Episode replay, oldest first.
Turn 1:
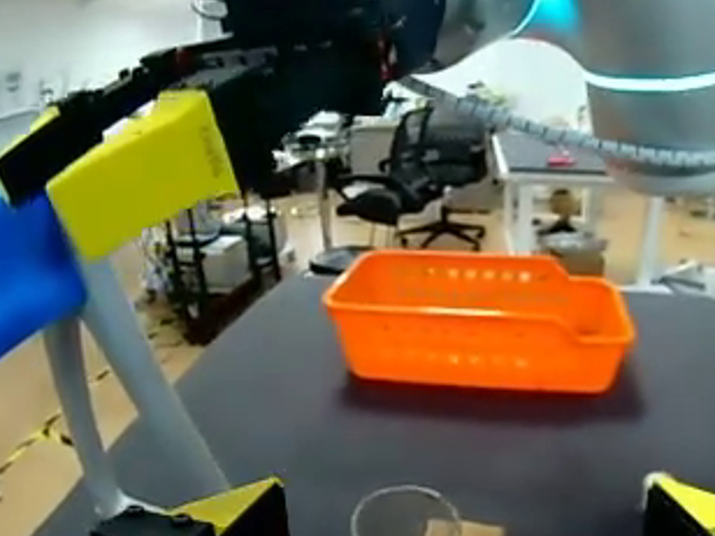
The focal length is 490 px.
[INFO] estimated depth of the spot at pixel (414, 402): 45.0 cm
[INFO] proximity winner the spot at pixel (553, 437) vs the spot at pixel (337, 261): the spot at pixel (553, 437)
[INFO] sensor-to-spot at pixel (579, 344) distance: 39.7 cm
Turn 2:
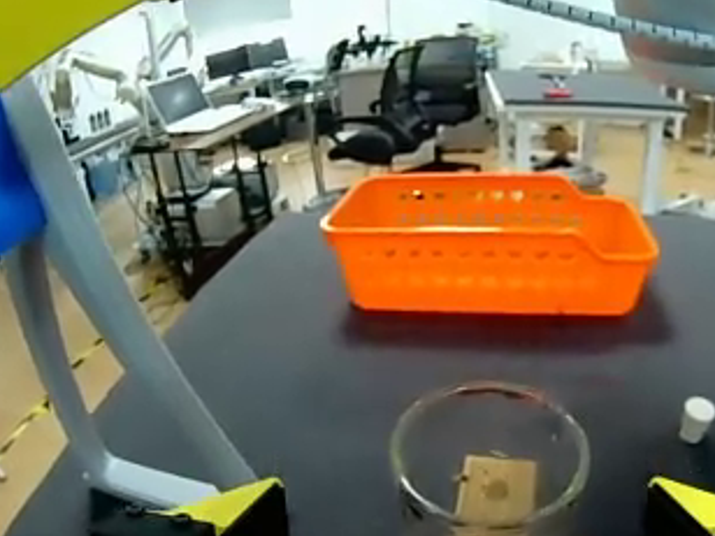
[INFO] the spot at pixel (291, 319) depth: 47.3 cm
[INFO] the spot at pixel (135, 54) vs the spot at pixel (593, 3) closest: the spot at pixel (593, 3)
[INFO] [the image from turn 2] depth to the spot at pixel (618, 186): 275.5 cm
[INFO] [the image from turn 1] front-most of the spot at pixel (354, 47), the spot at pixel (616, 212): the spot at pixel (354, 47)
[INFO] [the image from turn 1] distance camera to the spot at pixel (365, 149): 396.4 cm
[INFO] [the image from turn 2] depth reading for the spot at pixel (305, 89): 237.7 cm
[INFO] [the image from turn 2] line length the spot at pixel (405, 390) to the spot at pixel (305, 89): 227.2 cm
